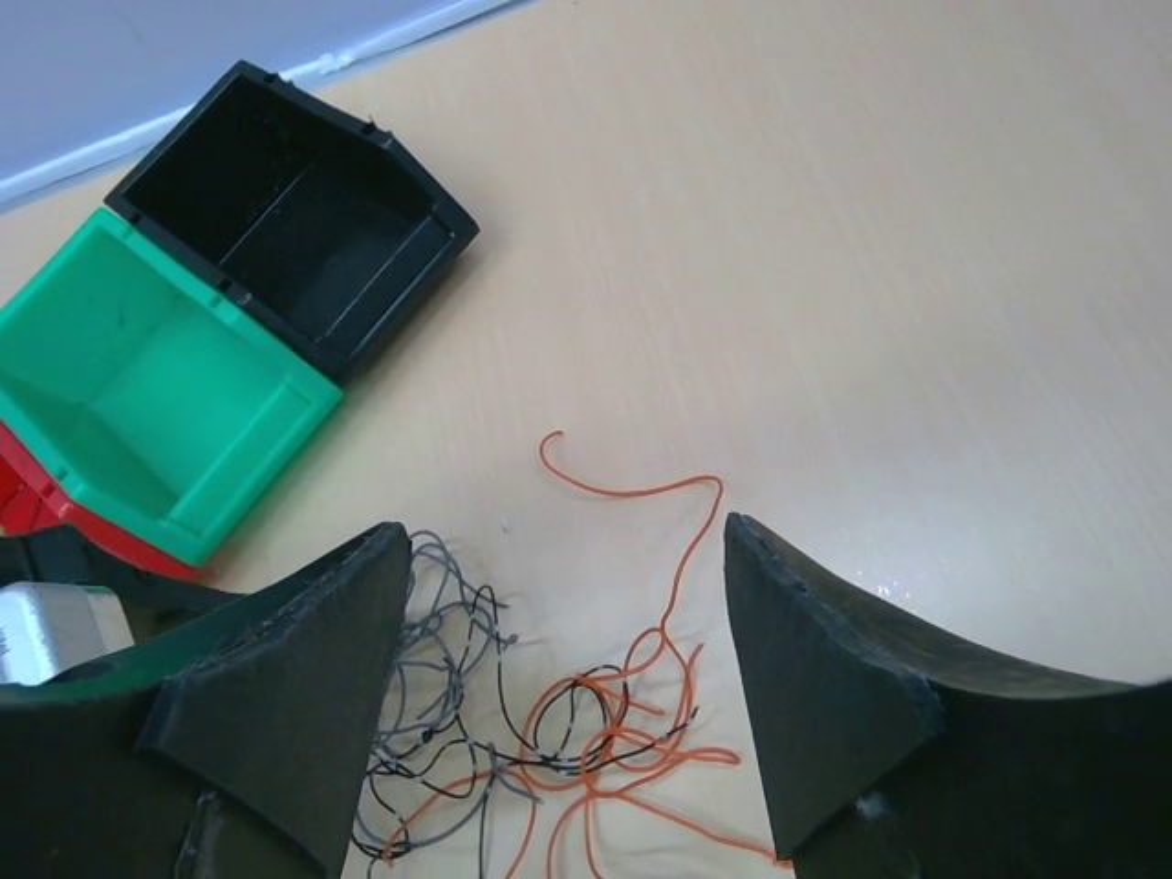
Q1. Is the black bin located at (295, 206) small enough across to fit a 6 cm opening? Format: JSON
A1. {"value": false}

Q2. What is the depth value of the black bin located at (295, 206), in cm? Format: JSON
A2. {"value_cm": 48.3}

